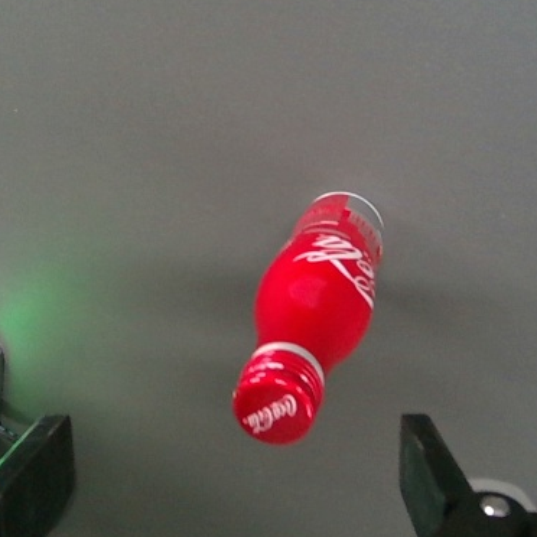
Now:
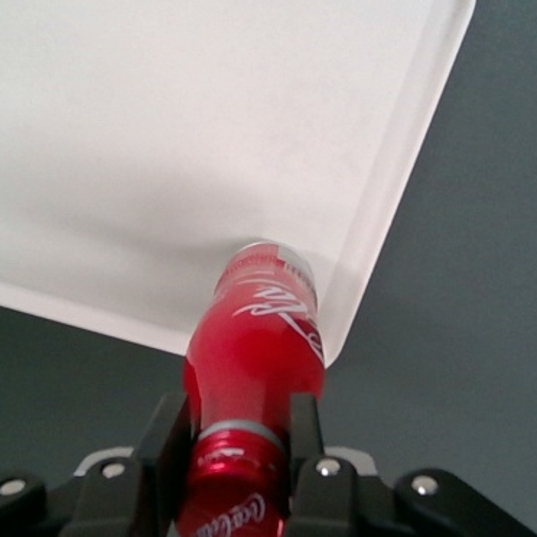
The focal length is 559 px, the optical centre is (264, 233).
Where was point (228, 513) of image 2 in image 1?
moved
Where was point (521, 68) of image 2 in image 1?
out of view
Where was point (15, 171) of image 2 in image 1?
out of view
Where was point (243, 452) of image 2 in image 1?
moved
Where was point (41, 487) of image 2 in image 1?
on the gripper
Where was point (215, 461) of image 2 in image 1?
moved
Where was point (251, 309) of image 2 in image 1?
moved
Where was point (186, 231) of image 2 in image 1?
out of view
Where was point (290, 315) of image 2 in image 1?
moved
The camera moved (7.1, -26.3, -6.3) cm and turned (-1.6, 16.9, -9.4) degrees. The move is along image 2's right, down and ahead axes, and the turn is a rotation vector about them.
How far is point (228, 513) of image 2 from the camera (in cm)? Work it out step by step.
Same point in image 1: it moved, so can't triangulate
Depth by eye ≈ 12.1 cm
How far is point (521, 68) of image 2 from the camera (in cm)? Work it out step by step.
Same point in image 1: out of view, so can't triangulate
Depth by eye ≈ 29.3 cm
